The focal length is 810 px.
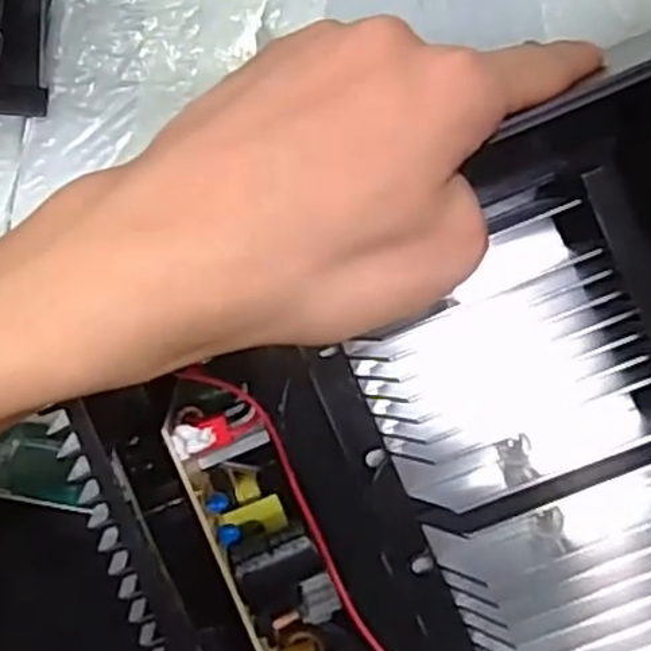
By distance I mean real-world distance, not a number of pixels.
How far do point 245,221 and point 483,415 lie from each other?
116 millimetres

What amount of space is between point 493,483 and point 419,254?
0.097 metres

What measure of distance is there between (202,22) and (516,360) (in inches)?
6.99

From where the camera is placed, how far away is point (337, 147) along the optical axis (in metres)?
0.172

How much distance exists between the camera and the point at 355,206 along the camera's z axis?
0.573 feet

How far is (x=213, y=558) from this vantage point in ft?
0.852

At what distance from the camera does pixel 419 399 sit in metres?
0.256

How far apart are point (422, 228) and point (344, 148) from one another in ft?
0.082

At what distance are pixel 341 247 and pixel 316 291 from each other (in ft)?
0.036

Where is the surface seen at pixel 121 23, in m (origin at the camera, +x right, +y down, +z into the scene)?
(-0.083, -0.124, 0.310)

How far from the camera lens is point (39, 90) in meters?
0.309

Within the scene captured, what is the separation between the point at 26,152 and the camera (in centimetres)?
32.2

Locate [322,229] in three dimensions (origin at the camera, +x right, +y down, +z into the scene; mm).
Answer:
(-1, -21, 174)

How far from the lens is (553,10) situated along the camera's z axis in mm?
324

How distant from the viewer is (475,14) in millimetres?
322

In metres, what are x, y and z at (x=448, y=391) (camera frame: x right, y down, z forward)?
(0.034, 0.017, 0.256)

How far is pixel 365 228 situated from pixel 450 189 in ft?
0.075

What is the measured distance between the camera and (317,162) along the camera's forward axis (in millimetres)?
172
